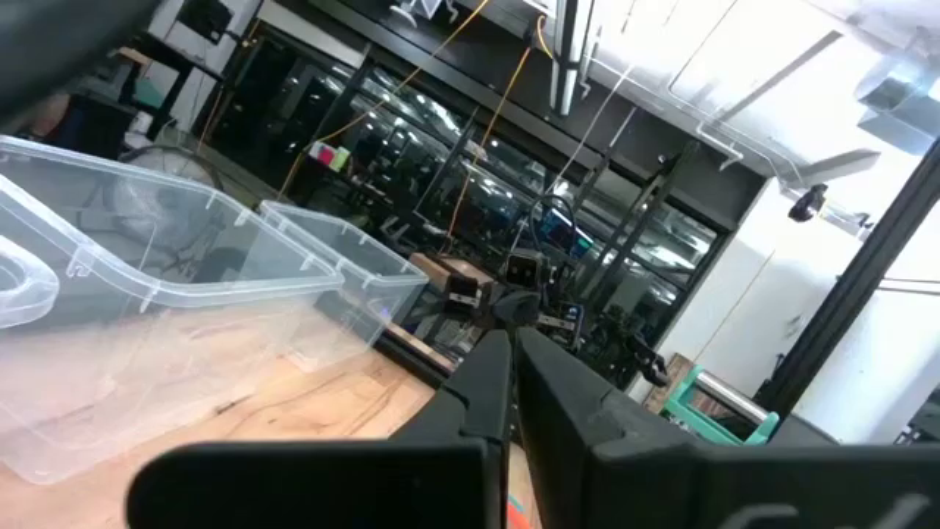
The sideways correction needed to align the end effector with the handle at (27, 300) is 21cm left.
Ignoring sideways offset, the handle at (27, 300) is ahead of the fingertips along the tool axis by 9cm.
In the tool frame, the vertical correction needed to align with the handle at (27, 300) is 3cm down.
